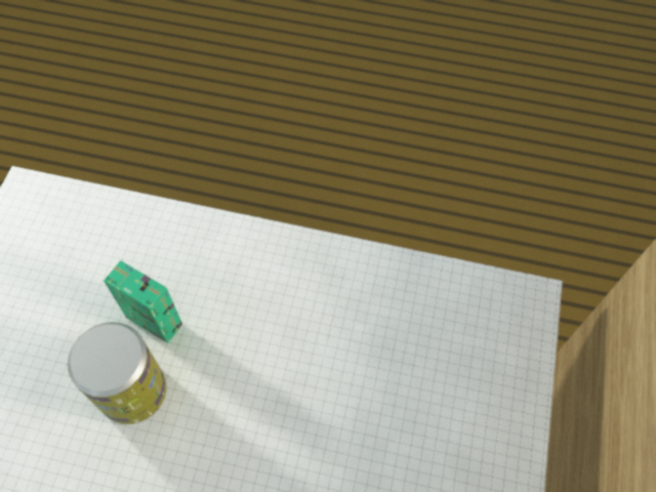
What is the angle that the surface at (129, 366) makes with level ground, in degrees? 0
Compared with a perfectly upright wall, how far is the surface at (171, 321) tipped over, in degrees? 0
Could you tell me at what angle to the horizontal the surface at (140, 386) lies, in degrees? 90
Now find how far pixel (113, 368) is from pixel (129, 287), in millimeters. 89
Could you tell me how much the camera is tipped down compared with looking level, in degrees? 62
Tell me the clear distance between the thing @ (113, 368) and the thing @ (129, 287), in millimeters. 26
